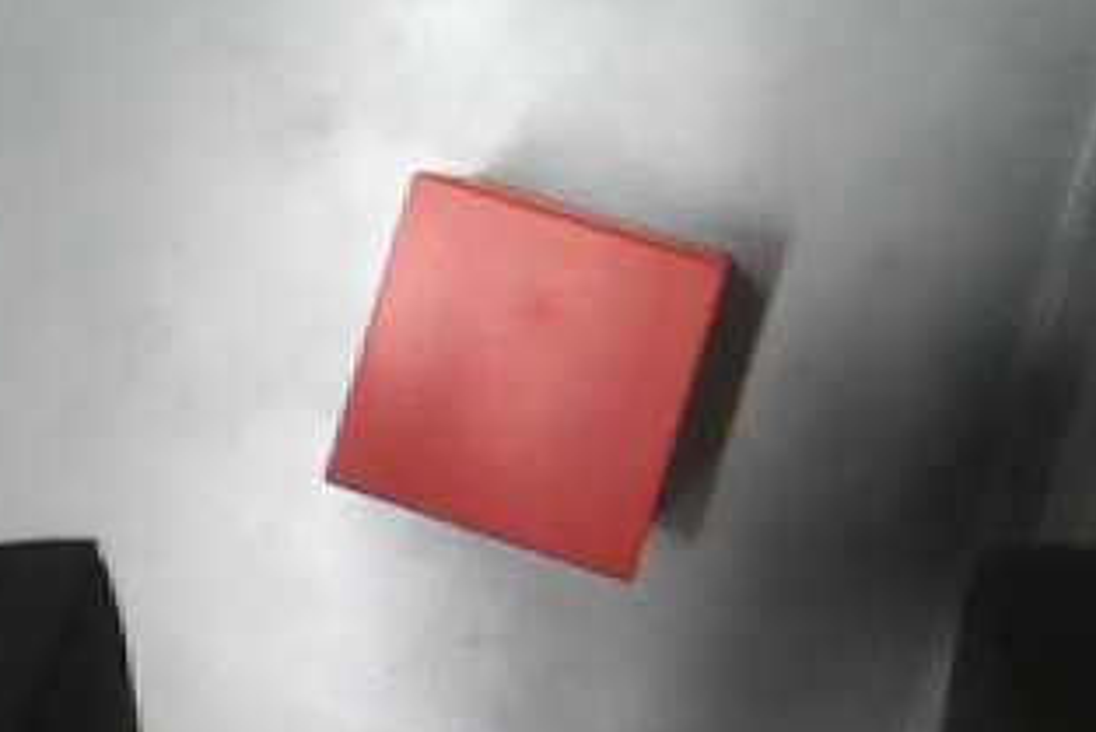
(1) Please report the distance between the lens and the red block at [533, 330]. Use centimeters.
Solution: 18.9 cm
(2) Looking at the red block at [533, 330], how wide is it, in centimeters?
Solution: 3.5 cm
